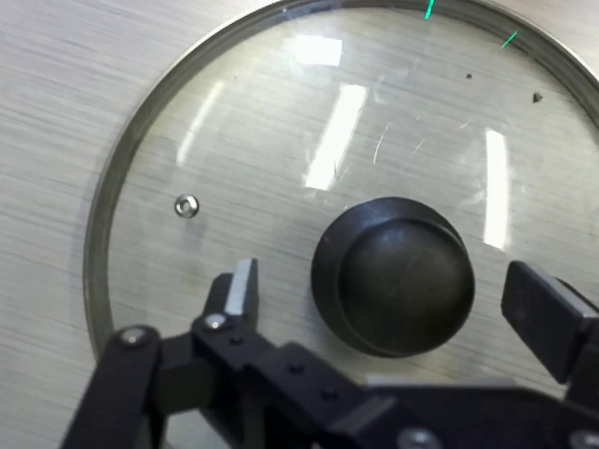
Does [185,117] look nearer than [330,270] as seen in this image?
No

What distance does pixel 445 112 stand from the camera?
0.697 feet

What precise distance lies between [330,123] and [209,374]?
134 millimetres

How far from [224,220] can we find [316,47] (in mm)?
92

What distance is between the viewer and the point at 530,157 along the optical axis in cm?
21.3

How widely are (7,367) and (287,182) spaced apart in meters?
0.154

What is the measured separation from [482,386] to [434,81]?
0.509ft

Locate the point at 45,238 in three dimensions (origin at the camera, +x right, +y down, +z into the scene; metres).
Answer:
(-0.119, 0.007, 0.214)

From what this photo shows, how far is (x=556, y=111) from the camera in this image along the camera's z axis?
21.4cm

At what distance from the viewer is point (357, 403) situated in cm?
8.3

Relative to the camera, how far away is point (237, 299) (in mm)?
128

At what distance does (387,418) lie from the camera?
7.7 cm

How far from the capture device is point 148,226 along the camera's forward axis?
20.3 centimetres

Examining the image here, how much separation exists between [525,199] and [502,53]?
69 millimetres

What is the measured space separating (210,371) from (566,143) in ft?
0.630

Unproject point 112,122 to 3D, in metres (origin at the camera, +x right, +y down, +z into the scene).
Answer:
(-0.089, -0.049, 0.217)

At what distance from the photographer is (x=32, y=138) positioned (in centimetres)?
21.9

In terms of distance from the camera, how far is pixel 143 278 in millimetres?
203

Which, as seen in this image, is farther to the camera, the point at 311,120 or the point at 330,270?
the point at 311,120

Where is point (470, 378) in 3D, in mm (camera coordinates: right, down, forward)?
(77, 69, 207)

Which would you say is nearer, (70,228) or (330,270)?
(330,270)
